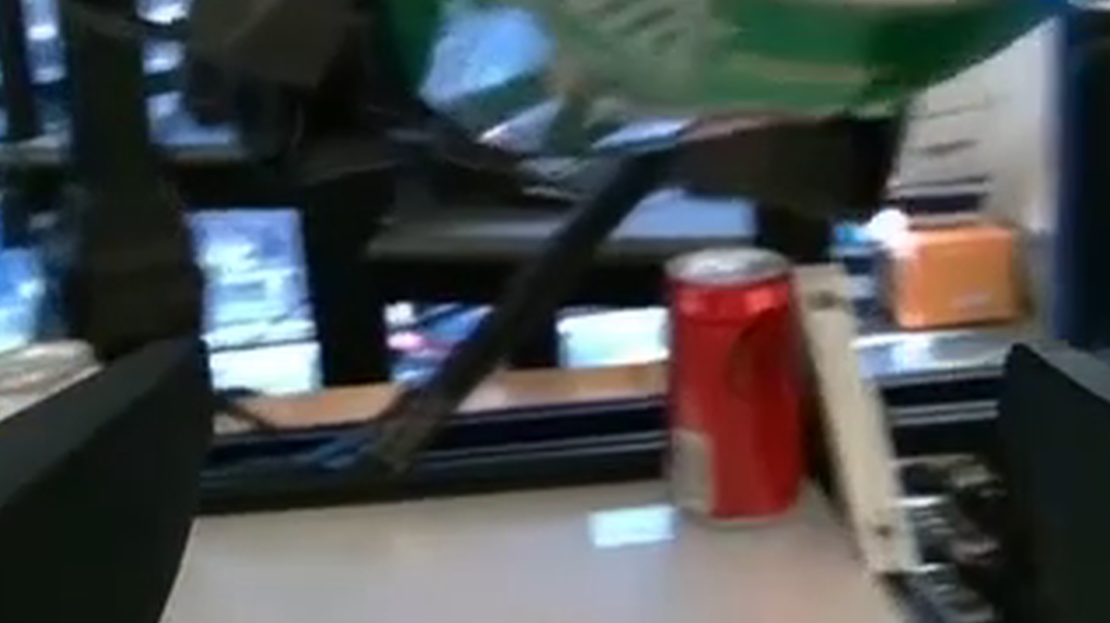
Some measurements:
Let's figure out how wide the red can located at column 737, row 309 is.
About 6.8cm
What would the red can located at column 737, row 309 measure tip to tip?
About 13.1cm
